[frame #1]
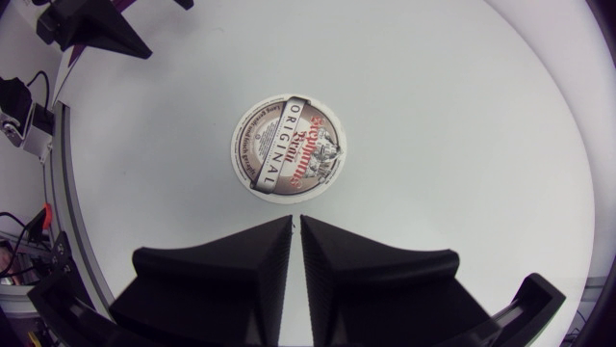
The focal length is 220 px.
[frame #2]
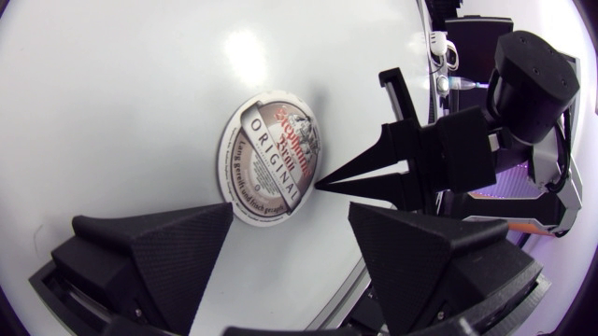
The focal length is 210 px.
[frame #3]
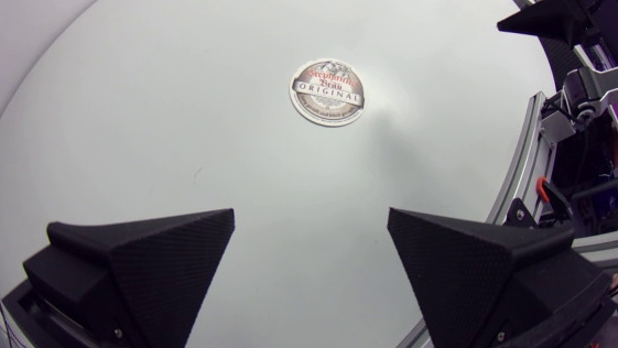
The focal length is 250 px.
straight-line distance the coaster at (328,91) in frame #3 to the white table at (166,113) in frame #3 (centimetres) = 21.0
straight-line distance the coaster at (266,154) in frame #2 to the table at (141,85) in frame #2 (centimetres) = 9.0
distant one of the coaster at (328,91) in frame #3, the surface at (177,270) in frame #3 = coaster at (328,91) in frame #3
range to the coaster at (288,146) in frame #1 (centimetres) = 18.9
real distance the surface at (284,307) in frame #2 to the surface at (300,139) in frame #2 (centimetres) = 18.2
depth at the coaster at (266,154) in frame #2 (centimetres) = 14.2
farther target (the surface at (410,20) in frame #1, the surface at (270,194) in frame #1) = surface at (410,20) in frame #1
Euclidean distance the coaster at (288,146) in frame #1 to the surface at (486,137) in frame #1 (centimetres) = 22.3
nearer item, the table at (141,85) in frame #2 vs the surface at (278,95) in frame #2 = table at (141,85) in frame #2
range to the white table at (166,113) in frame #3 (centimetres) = 27.6
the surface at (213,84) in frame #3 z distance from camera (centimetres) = 29.0
